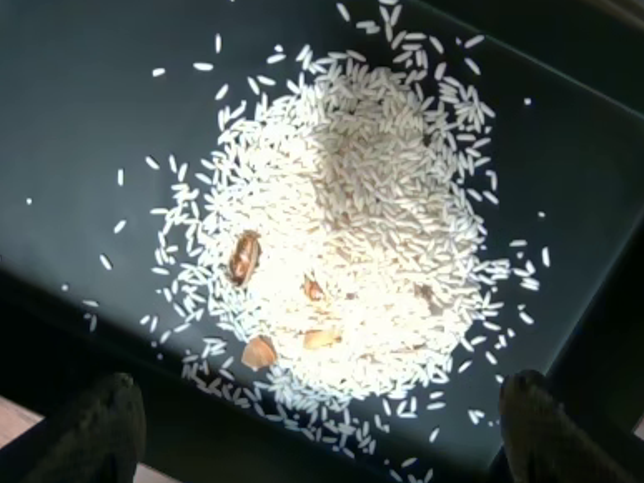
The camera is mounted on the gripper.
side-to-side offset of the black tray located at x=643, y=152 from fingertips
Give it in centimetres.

Maybe 11.7 cm right.

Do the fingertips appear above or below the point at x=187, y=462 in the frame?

In the frame, the fingertips are above the point at x=187, y=462.

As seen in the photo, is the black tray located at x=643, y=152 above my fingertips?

Yes.

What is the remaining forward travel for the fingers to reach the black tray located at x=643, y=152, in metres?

That'd be 0.111 m.

